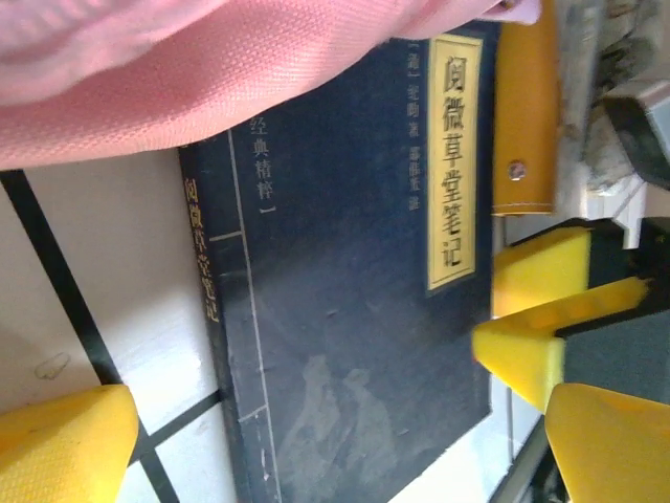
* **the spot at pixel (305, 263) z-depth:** 11.7 centimeters
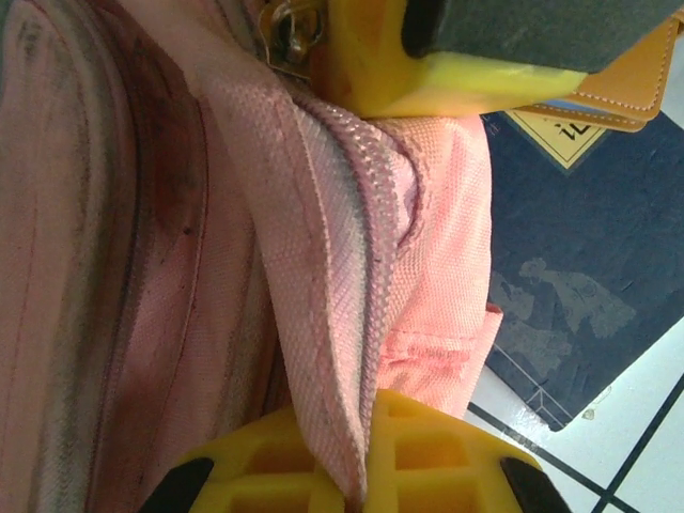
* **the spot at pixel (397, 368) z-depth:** 9.3 centimeters
